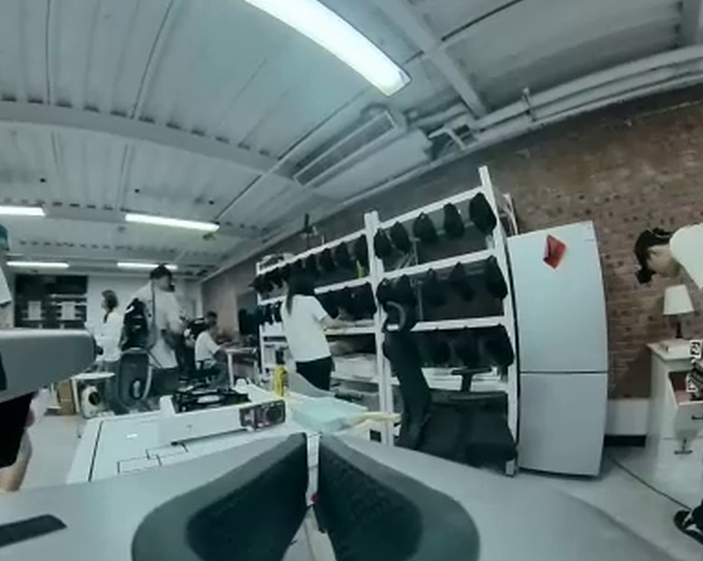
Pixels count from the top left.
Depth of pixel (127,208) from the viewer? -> 3222 mm
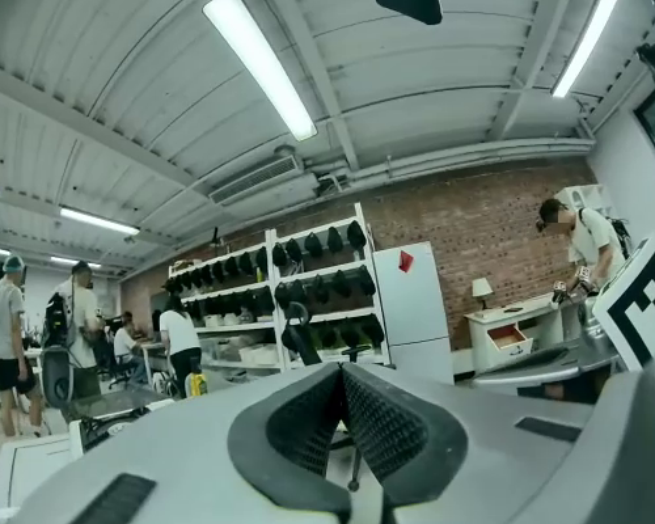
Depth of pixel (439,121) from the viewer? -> 1855 mm
